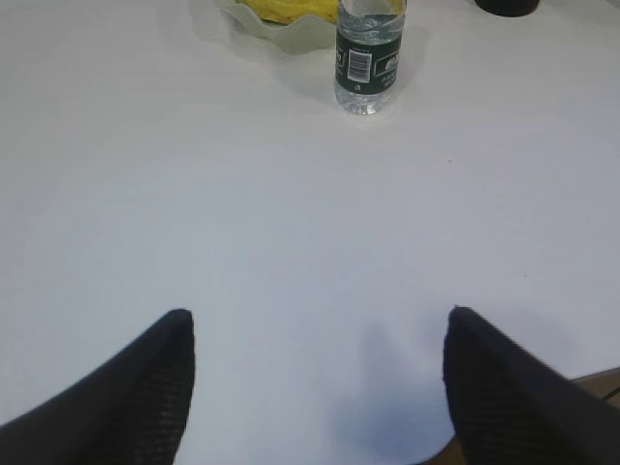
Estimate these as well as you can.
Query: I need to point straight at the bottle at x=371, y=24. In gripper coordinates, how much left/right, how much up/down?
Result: Right: 4.6 cm; up: 7.9 cm
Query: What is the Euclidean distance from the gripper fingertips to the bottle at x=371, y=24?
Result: Approximately 34.6 cm
